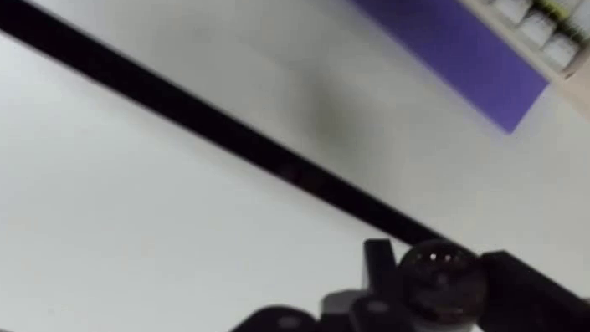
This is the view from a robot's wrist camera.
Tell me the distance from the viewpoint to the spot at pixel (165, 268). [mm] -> approximately 367mm
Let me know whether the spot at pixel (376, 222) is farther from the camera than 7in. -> yes
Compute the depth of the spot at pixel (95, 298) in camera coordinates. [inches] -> approximately 14.2in
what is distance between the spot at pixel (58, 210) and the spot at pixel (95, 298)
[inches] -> approximately 2.5in
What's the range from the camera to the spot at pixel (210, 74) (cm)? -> approximately 32.4cm
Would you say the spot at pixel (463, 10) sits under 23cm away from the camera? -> no
